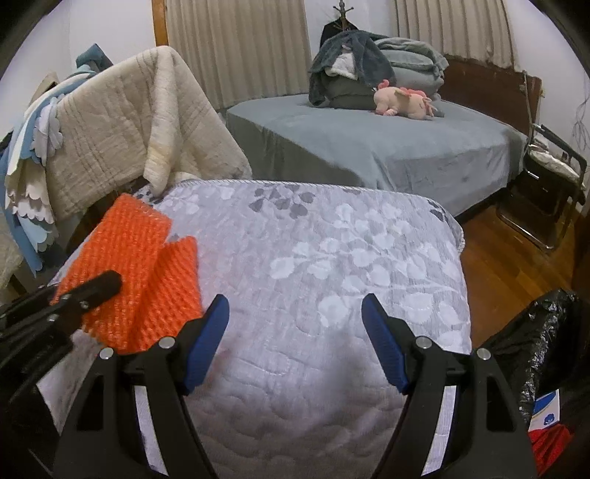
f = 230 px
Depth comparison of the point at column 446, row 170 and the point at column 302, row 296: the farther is the point at column 446, row 170.
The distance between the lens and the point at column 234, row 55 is 164 cm.
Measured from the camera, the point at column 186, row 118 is 38 cm away.
